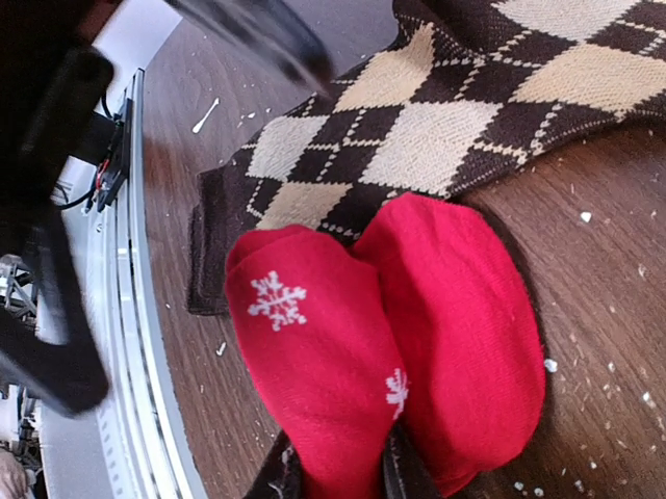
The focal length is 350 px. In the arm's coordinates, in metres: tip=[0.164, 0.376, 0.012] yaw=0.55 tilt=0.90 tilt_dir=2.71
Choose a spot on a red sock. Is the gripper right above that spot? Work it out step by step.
Red sock: pixel (319, 350)
Spot straight below the gripper: (366, 429)
Offset right in the image ≈ 0.013 m (as if seen from straight overhead; perspective puts the point's pixel left of the landing spot)
Offset up in the image ≈ 0.026 m
Image right, in the arm's axes = (cos(yaw), sin(yaw)) = (cos(0.55), sin(0.55)) = (0.853, 0.523)
Image up, in the arm's axes = (-sin(yaw), cos(yaw)) = (-0.523, 0.853)
Move = offset right × image right + offset up × image up = 0.013 × (0.853, 0.523) + 0.026 × (-0.523, 0.853) = (-0.003, 0.029) m
Goal = tip + move = (0.164, 0.376) + (-0.003, 0.029) = (0.161, 0.405) m
Length of the move = √((-0.003)² + 0.029²) = 0.029 m
Lined up (within 0.02 m)? 0.029 ≥ 0.02, so no
